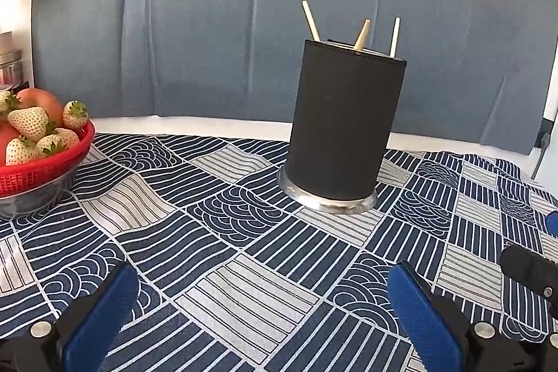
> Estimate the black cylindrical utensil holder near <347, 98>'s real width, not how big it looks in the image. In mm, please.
About 98 millimetres.
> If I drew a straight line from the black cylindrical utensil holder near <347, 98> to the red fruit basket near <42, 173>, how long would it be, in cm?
Estimated: 26.5 centimetres.
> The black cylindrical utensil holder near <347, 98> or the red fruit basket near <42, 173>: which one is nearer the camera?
That's the red fruit basket.
